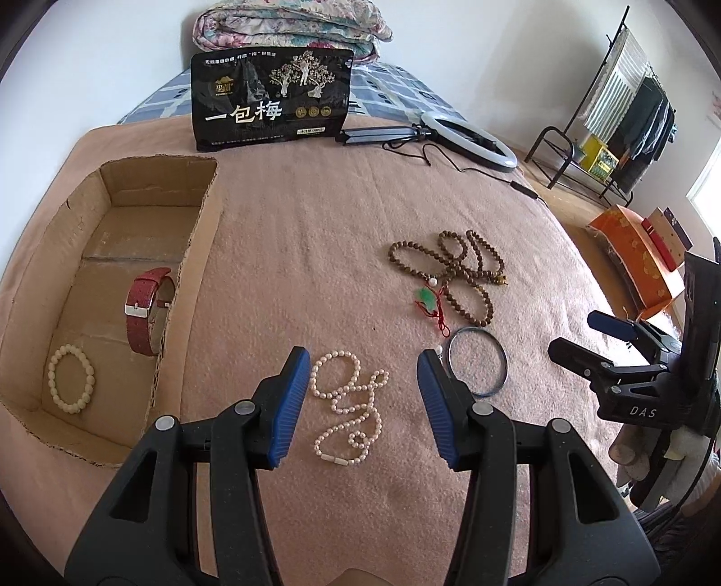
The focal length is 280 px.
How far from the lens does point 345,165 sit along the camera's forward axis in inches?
14.24

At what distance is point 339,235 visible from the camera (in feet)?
0.916

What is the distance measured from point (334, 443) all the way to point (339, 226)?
206mm

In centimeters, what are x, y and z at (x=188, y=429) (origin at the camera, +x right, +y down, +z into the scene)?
(-5.5, 4.6, 6.7)

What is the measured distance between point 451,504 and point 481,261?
9.50 inches

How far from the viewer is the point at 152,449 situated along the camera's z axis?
0.165 feet

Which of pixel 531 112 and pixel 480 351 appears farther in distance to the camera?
pixel 531 112

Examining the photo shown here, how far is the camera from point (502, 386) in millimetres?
220

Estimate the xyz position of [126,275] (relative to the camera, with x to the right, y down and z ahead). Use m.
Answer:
(-0.213, -0.008, 0.185)

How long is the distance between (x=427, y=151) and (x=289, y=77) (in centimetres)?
27.7

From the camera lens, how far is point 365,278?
0.834 ft

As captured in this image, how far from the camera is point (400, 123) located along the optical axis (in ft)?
1.679

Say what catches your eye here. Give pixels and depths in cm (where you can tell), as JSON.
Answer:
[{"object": "clothes rack", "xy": [621, 112]}, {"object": "black snack bag", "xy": [272, 99], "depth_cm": 31.5}, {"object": "cardboard box", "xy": [193, 252], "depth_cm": 16.9}, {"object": "blue bangle", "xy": [478, 367]}, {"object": "ring light", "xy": [468, 139]}, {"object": "folded quilt", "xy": [293, 23]}]

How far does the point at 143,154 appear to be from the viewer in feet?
0.953

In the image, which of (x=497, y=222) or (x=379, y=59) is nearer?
(x=497, y=222)

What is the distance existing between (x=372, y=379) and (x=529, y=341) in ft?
0.617

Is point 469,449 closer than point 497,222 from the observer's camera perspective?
Yes

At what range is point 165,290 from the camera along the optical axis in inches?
6.02
